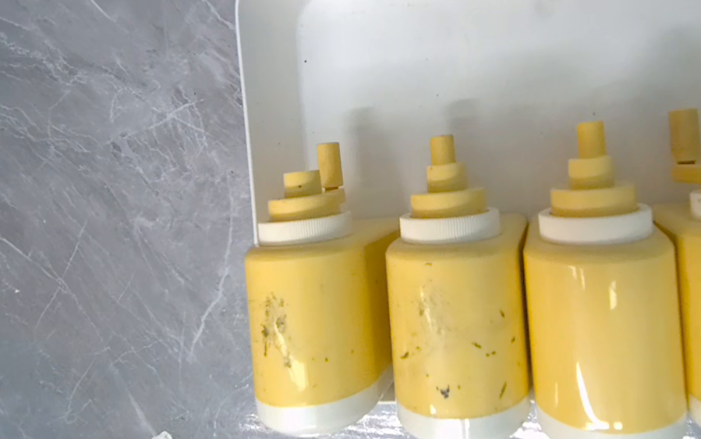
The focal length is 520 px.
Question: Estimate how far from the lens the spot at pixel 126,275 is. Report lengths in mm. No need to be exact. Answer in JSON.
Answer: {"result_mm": 328}

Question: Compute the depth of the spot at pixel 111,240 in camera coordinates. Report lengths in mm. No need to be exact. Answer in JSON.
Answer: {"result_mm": 330}

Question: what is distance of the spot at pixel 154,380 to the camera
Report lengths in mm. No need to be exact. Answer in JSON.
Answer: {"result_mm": 327}

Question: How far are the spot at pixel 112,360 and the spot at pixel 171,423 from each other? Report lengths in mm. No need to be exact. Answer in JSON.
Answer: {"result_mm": 51}

